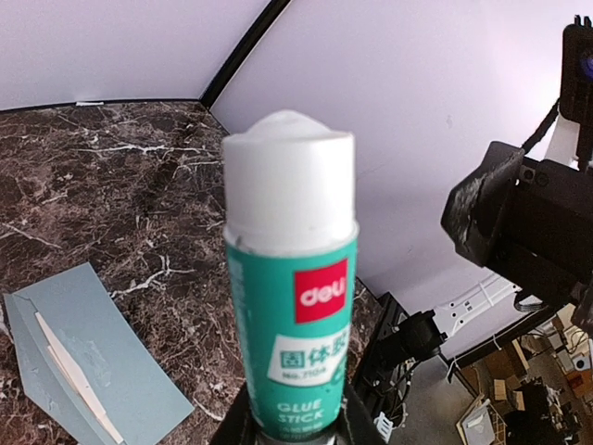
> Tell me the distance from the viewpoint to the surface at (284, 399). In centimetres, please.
5.8 cm
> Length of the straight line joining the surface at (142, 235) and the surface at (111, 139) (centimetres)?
20.8 cm
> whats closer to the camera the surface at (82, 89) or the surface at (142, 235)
the surface at (142, 235)
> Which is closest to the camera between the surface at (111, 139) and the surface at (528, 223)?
the surface at (528, 223)
